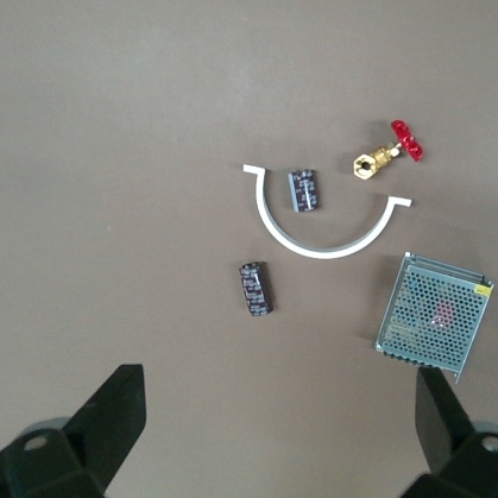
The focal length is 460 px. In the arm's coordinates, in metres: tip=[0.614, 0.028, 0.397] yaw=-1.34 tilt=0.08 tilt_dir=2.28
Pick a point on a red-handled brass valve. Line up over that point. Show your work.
Red-handled brass valve: pixel (370, 164)
Going straight down, the gripper lands at: (324, 227)
Offset right in the image ~ 0.054 m
Offset up in the image ~ 0.076 m
Image right, in the arm's axes = (cos(yaw), sin(yaw)) = (cos(-1.34), sin(-1.34)) = (0.229, -0.973)
Image up, in the arm's axes = (-sin(yaw), cos(yaw)) = (0.973, 0.229)
Move = offset right * image right + offset up * image up = 0.054 * (0.229, -0.973) + 0.076 * (0.973, 0.229) = (0.086, -0.035) m
Goal = tip + move = (0.614, 0.028) + (0.086, -0.035) = (0.700, -0.007) m
Length of the move = sqrt(0.086**2 + (-0.035)**2) = 0.093 m
Lined up before the move (within 0.02 m)? 0.093 >= 0.02, so no
